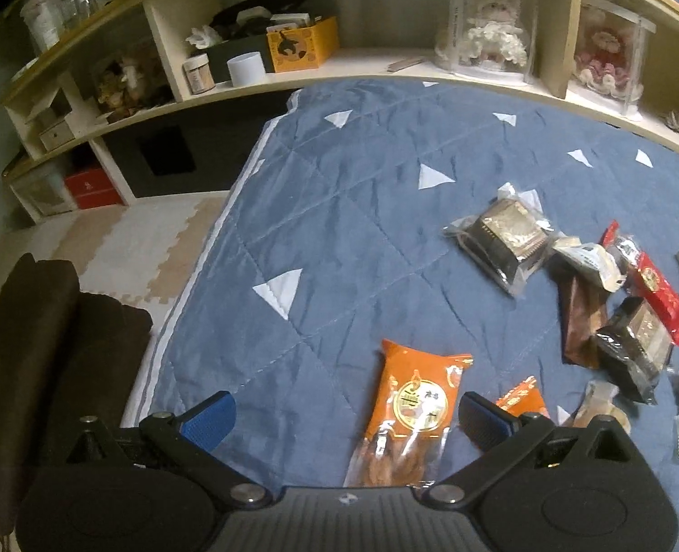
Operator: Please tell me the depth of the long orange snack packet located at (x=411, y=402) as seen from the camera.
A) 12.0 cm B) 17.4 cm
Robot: B)
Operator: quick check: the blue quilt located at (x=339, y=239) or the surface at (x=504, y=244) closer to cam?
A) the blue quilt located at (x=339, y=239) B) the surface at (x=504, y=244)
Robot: B)
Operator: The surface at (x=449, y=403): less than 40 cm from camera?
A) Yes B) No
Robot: A)
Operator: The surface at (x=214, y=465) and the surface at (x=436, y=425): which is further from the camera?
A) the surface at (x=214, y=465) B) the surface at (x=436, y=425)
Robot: B)
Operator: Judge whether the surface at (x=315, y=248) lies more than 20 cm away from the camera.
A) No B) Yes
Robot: B)
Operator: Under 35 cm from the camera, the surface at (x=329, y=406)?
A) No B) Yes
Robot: B)
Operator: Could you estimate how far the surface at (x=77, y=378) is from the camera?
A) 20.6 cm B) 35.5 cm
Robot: B)
